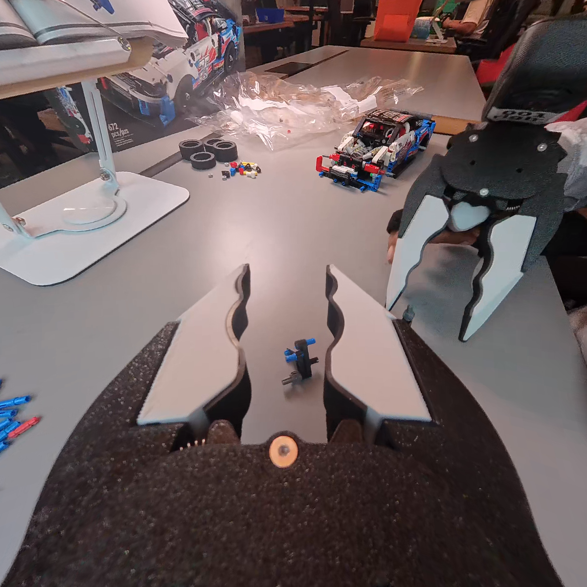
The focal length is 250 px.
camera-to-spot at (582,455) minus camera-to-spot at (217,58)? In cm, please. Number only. -37.3
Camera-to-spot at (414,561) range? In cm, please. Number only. 3.9
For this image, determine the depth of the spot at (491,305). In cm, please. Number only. 18.9
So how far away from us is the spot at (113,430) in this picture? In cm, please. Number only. 5.9
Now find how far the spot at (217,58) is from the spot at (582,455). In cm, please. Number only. 81.8
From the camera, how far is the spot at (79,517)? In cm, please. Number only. 4.6
